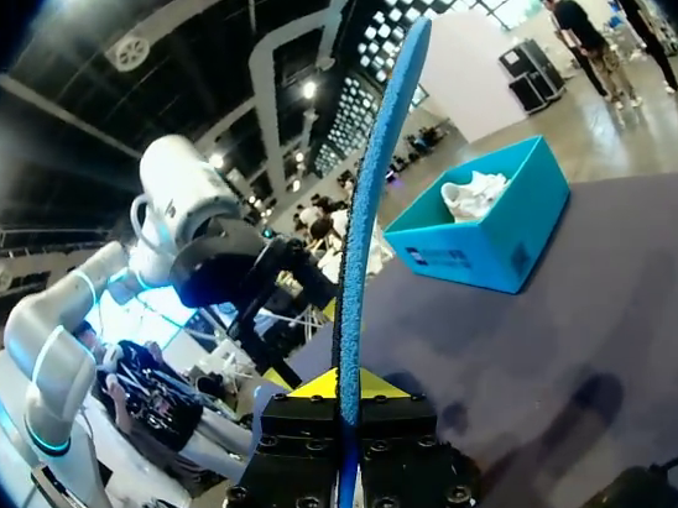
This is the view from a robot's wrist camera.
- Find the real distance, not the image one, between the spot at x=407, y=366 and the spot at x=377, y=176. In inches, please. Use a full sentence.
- The straight-line distance between the spot at x=407, y=366 and the spot at x=377, y=176 is 16 in.
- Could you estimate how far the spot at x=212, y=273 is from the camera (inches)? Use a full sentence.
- The range from the camera to the spot at x=212, y=273 is 8 in.
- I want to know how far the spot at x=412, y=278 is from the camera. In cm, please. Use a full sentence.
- The camera sees the spot at x=412, y=278 at a depth of 67 cm.
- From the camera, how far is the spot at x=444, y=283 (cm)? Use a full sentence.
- From the viewpoint of this photo, the spot at x=444, y=283 is 53 cm away.
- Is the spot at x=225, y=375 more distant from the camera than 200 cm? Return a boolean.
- True
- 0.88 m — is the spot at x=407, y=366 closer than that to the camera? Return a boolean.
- True
